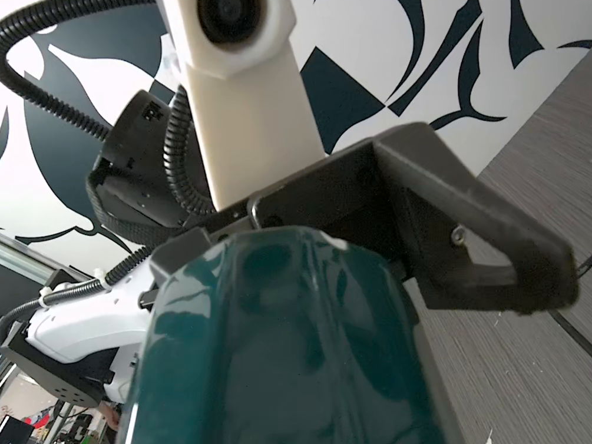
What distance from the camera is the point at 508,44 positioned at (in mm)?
598

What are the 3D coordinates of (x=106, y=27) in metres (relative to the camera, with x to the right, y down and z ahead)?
(-0.263, -0.248, 0.565)

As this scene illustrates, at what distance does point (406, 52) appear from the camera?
1.958 feet

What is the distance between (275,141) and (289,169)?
13 mm

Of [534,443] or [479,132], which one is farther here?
[479,132]

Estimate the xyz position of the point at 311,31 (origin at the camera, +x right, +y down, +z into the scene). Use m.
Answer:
(0.020, -0.248, 0.581)

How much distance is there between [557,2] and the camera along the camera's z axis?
57.7 centimetres

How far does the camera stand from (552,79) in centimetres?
61.9

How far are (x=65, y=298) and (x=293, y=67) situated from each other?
384 mm

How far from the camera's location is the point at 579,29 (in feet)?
1.942

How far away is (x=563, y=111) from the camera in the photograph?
20.34 inches

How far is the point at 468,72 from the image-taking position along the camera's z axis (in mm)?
612

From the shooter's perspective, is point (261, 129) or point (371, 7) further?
point (371, 7)

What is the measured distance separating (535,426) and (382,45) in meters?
0.485

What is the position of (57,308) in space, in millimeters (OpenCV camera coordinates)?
(-252, 87, 406)

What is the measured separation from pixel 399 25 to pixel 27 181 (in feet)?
2.039

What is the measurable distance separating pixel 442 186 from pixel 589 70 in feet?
1.784

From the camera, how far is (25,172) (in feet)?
2.118

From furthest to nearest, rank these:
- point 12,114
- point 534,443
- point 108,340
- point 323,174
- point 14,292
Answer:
point 14,292 → point 12,114 → point 108,340 → point 534,443 → point 323,174

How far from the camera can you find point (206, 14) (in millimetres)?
122

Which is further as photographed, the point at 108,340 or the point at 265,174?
the point at 108,340

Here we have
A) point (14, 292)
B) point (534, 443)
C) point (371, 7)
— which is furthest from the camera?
point (14, 292)

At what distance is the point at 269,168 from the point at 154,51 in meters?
0.509
